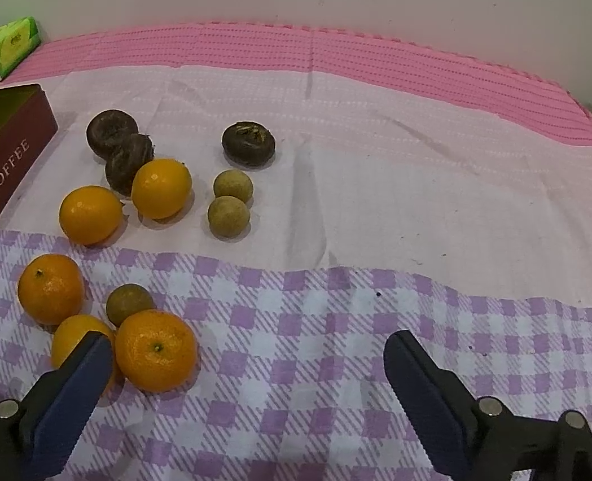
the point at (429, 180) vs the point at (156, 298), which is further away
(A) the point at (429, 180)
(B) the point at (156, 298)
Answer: A
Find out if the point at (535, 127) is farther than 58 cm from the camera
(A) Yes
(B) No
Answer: B
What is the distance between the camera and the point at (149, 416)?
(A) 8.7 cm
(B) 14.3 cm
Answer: B
